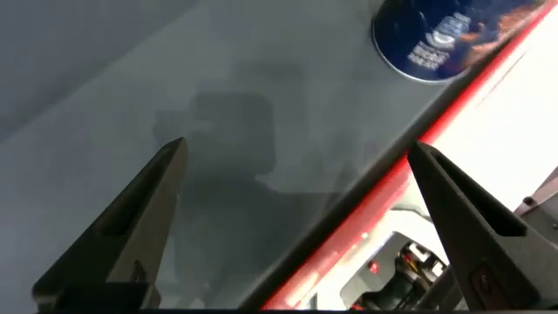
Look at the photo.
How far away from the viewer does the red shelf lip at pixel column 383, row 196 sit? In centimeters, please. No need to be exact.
about 16 cm
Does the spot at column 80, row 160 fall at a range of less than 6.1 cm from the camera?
no
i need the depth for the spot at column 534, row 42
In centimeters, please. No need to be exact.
about 19 cm
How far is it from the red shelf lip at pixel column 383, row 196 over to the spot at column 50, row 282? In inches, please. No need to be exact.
about 6 in
